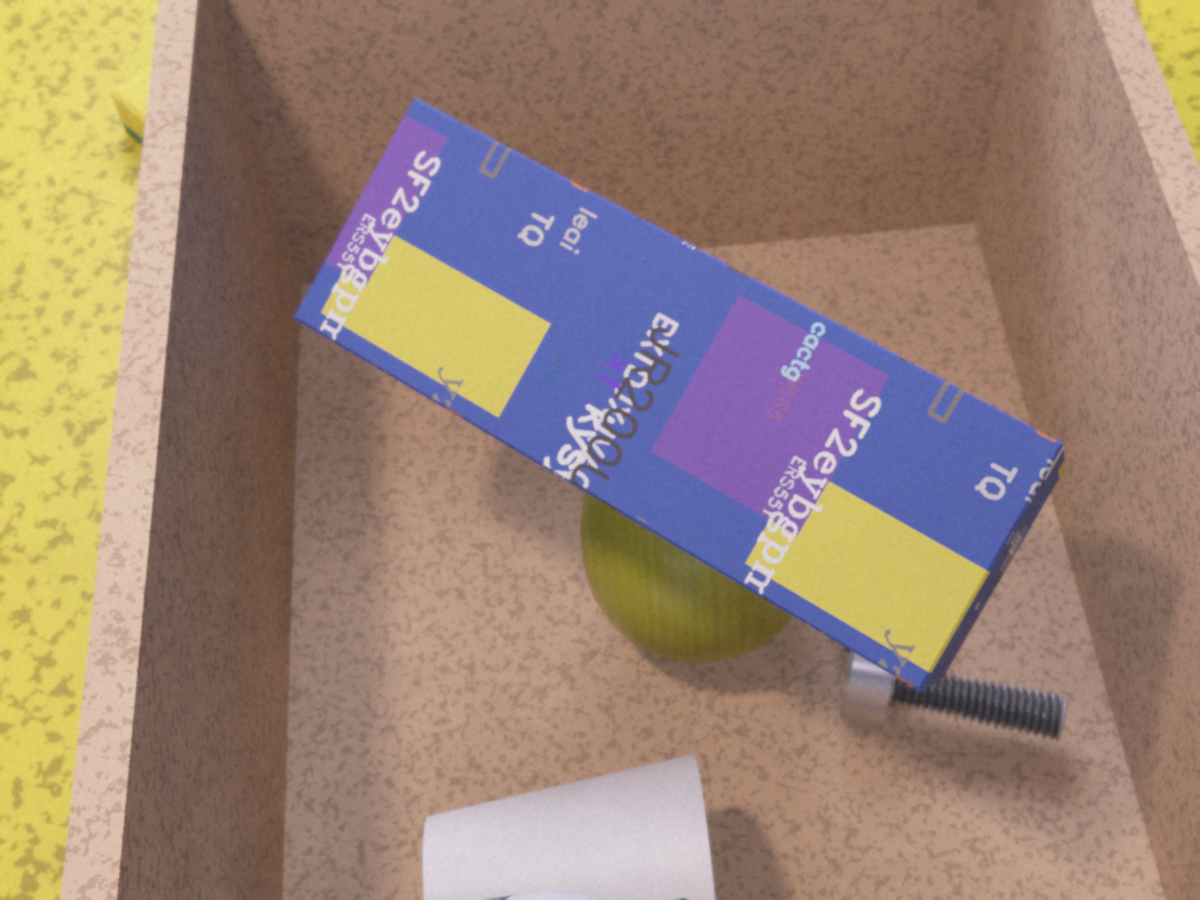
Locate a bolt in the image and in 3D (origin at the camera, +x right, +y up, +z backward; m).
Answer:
(951, 696), at (0.113, -0.079, -0.537)

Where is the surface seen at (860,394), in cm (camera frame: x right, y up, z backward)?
(6.6, 1.4, -42.5)

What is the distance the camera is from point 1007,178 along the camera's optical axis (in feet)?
2.042

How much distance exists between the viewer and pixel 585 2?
0.572 m

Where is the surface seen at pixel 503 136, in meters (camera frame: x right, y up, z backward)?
(-0.036, 0.117, -0.620)

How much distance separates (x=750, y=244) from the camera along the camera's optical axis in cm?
68.0

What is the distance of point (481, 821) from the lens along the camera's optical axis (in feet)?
1.571

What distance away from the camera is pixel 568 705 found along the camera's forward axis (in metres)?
0.565

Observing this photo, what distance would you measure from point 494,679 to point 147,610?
0.187 m

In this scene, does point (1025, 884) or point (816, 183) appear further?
point (816, 183)

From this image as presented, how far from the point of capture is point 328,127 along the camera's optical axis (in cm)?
60.9

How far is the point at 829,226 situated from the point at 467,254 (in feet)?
0.838

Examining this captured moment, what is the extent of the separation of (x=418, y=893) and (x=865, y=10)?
1.103 feet

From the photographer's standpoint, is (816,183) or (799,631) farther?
(816,183)

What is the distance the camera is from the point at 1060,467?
454 millimetres

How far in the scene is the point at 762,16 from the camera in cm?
58.3

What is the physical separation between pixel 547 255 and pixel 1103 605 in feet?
0.762

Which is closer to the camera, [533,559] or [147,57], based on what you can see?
[533,559]
